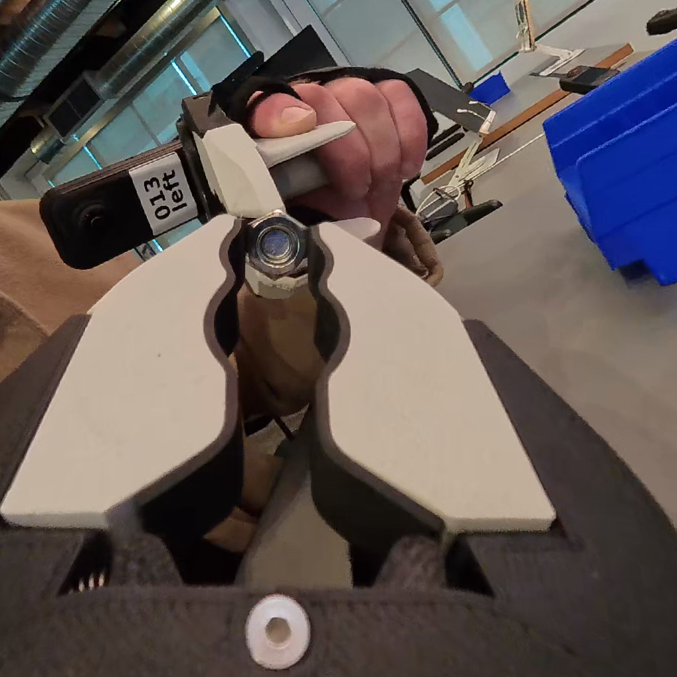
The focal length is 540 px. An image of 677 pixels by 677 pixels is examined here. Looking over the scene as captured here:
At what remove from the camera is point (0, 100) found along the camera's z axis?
337.5 centimetres

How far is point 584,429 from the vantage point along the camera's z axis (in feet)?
0.27

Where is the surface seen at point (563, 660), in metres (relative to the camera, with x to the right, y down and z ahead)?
(0.019, 0.028, 0.057)

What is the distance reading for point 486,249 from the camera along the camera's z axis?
24.98 inches

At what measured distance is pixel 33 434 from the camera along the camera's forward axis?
0.07 meters

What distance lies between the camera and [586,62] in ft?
6.10

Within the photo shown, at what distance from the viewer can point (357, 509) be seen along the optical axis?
77mm

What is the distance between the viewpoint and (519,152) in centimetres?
143.6

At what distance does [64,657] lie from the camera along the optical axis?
51 mm

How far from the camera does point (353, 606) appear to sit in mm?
58
